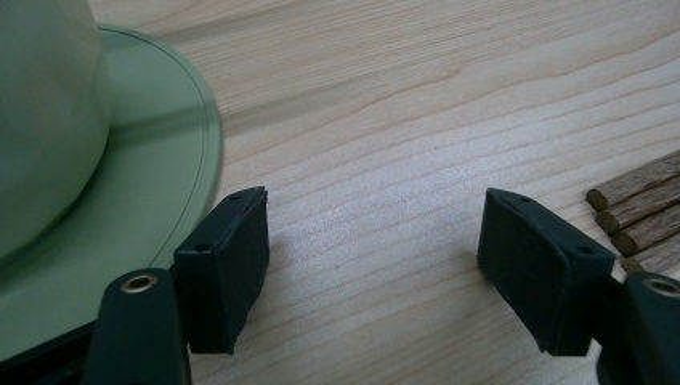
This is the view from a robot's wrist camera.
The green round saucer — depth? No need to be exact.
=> 12 centimetres
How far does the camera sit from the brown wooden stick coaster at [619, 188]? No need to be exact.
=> 11 centimetres
